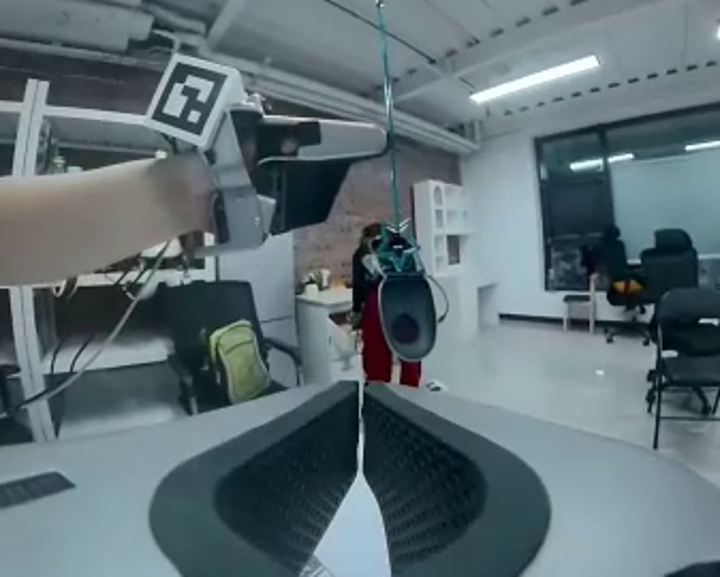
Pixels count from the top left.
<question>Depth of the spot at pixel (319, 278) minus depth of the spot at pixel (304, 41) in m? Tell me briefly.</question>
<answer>by 0.85 m</answer>
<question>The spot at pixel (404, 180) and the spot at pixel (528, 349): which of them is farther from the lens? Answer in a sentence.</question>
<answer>The spot at pixel (404, 180) is farther.</answer>
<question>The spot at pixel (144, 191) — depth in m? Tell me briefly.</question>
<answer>Somewhere near 0.24 m.</answer>
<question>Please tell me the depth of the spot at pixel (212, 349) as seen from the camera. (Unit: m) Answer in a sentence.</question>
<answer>Its depth is about 1.42 m.</answer>
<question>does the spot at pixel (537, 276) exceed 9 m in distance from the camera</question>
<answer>no</answer>
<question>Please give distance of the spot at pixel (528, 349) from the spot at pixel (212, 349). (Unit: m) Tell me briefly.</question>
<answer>Approximately 3.06 m.</answer>
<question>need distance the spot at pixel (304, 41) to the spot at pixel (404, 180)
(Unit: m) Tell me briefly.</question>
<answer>2.04 m</answer>
